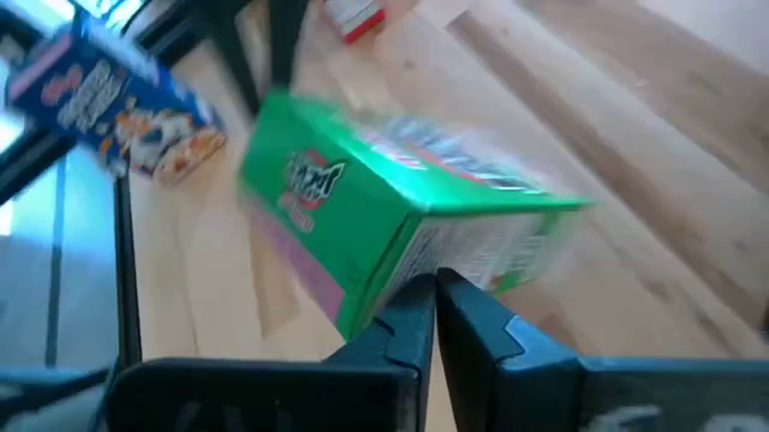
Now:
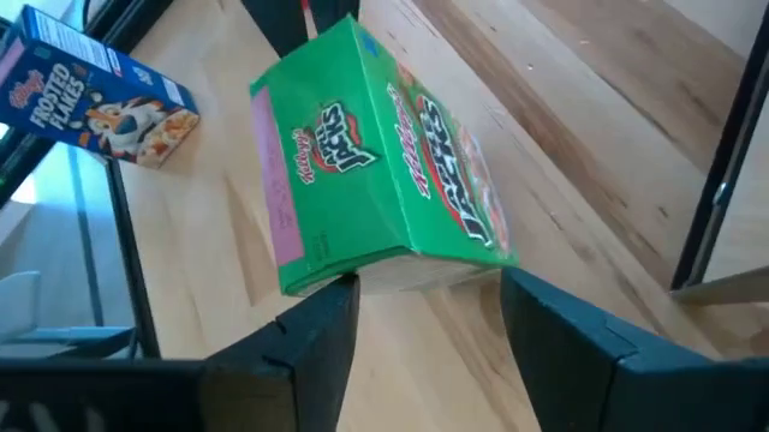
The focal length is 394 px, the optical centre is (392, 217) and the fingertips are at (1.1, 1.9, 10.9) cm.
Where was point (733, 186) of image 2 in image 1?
out of view
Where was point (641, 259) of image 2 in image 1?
[722, 295]
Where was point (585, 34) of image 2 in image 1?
[641, 77]
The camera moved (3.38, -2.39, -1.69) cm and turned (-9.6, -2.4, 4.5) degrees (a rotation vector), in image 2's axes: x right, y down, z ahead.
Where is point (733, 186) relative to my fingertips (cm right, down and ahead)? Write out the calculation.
Match in image 1: out of view, so can't triangulate
Depth by eye ≈ 13.1 cm
Right of the camera ≈ 11.5 cm
Down from the camera ≈ -1.0 cm
From the fingertips = (right, down, depth) − fingertips = (11.5, -1.0, 13.1) − (1.1, 1.9, 10.9) = (10.4, -2.9, 2.2) cm
Between the fingers? no
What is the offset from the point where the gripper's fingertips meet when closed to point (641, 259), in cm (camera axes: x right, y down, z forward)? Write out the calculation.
Match in image 1: (722, 295)
Lens distortion: small
Corrected for the turn = (722, 295) rotated by (9.6, 2.4, -4.5) degrees = (749, 202)
Shift in x = 749 − 641 = 108 px
Pixels from centre = 749 − 392 = 357 px
Depth = (focal length × move right − pixels from centre × move ahead) ÷ shift = (394 × 3.38 − 357 × (-1.69)) ÷ 108 = (1331.72 − (-603.33)) ÷ 108 = 1935.05 ÷ 108 = 17.9 cm
Right of the camera = (x − centre x) × depth ÷ focal length = (641 − 392) × 17.9 ÷ 394 = 11.3 cm
Down from the camera = (y − centre y) × depth ÷ focal length = (259 − 217) × 17.9 ÷ 394 = 1.9 cm
From the fingertips = (right, down, depth) − fingertips = (11.3, 1.9, 17.9) − (1.1, 1.9, 10.9) = (10.2, 0.0, 7.0) cm
Between the fingers? no
